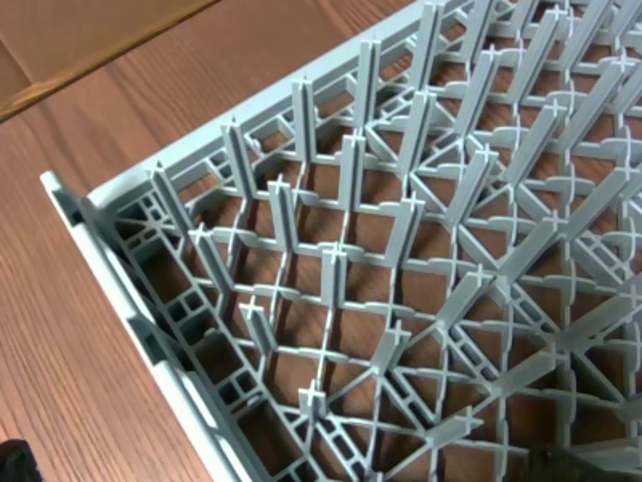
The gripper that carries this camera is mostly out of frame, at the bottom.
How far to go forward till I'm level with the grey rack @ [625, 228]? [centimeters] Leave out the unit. 26.4
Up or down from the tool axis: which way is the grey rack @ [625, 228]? down
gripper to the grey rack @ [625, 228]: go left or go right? right
